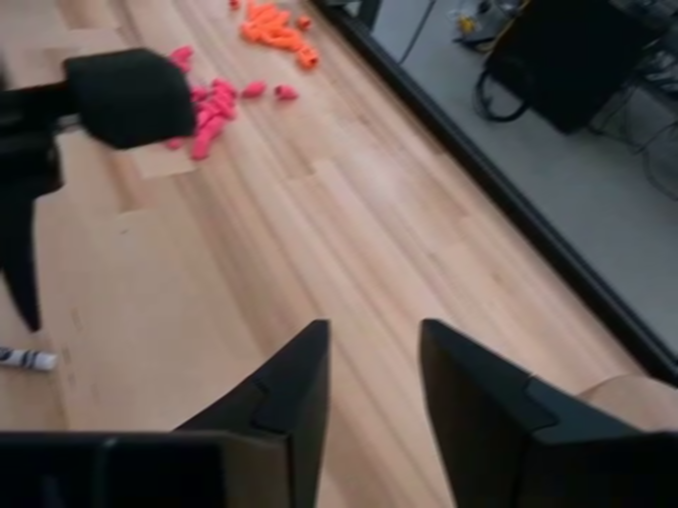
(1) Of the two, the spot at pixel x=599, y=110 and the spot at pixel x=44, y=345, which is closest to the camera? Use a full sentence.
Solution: Of the spot at pixel x=599, y=110 and the spot at pixel x=44, y=345, the shallower in depth is the spot at pixel x=44, y=345.
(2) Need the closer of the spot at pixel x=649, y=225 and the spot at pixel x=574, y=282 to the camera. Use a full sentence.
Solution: Weighing the spot at pixel x=649, y=225 against the spot at pixel x=574, y=282 for camera distance, the nearer is the spot at pixel x=574, y=282.
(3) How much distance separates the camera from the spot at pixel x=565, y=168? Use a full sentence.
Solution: The distance between the lens and the spot at pixel x=565, y=168 is 208 cm.
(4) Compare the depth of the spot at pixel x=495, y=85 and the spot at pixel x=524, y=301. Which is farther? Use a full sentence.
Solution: Between the spot at pixel x=524, y=301 and the spot at pixel x=495, y=85, the one that lies farther from the camera is the spot at pixel x=495, y=85.
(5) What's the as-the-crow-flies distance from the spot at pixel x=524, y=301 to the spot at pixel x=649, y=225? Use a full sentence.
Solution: The vector from the spot at pixel x=524, y=301 to the spot at pixel x=649, y=225 has a length of 202 cm.
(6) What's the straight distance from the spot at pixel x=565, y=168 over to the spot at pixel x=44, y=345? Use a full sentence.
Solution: In the real scene, the spot at pixel x=565, y=168 and the spot at pixel x=44, y=345 are separated by 223 cm, point to point.
